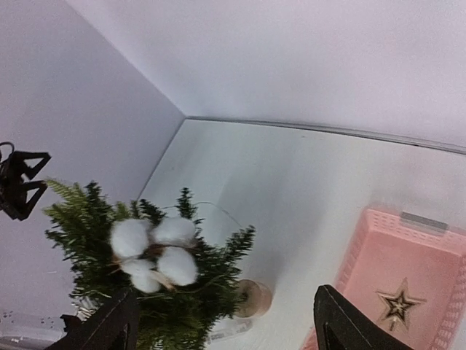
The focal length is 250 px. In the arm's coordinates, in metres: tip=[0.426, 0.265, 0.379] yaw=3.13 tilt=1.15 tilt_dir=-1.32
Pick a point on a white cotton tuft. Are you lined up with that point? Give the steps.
White cotton tuft: at (178, 266)
Going straight down, the gripper lands at: (338, 313)
Gap right in the picture ≈ -0.072 m
Gap up in the picture ≈ 0.036 m
Picture right, in the arm's axes = (cos(yaw), sin(yaw)) = (cos(3.13), sin(3.13)) = (-1.000, 0.012)
Picture up, in the arm's axes = (-sin(yaw), cos(yaw)) = (-0.012, -1.000)
Move = gap right × picture right + gap up × picture up = -0.072 × (-1.000, 0.012) + 0.036 × (-0.012, -1.000) = (0.072, -0.037) m
New position = tip + move = (0.426, 0.265) + (0.072, -0.037) = (0.498, 0.228) m
Length of the move = √(0.072² + (-0.037)²) = 0.081 m
Lined up (within 0.02 m)? 0.081 ≥ 0.02, so no
